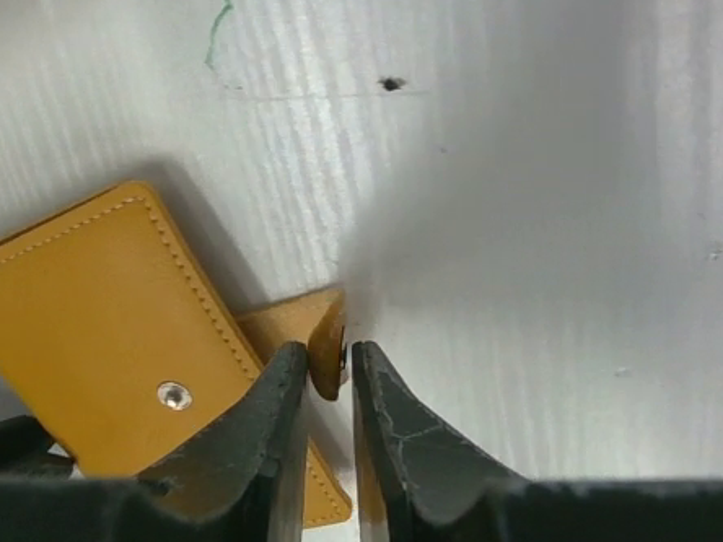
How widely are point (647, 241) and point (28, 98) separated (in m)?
0.137

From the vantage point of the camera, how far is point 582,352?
0.511 ft

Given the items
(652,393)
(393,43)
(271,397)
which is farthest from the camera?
(652,393)

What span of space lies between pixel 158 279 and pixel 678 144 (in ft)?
0.372

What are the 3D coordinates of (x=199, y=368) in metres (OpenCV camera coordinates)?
(-0.041, 0.024, 0.174)

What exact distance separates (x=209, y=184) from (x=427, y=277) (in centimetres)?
5.3

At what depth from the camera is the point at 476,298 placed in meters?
0.155

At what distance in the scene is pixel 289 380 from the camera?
0.116m

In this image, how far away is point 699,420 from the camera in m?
0.157

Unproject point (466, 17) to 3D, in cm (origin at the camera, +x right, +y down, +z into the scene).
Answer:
(1.9, -4.5, 12.7)

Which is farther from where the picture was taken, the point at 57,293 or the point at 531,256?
the point at 57,293

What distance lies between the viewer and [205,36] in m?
0.140

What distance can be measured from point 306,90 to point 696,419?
11.0cm

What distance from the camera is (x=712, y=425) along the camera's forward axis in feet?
0.516

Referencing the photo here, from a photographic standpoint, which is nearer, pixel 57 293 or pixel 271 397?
pixel 271 397

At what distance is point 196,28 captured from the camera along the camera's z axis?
0.140 meters

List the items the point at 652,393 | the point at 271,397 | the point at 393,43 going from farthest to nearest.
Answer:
the point at 652,393, the point at 393,43, the point at 271,397

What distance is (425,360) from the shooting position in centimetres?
16.7

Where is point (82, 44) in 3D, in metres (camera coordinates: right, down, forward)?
(-0.060, -0.048, 0.147)

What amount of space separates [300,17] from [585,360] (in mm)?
94

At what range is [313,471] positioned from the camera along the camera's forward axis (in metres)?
0.186

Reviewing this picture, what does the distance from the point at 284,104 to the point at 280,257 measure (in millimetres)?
36
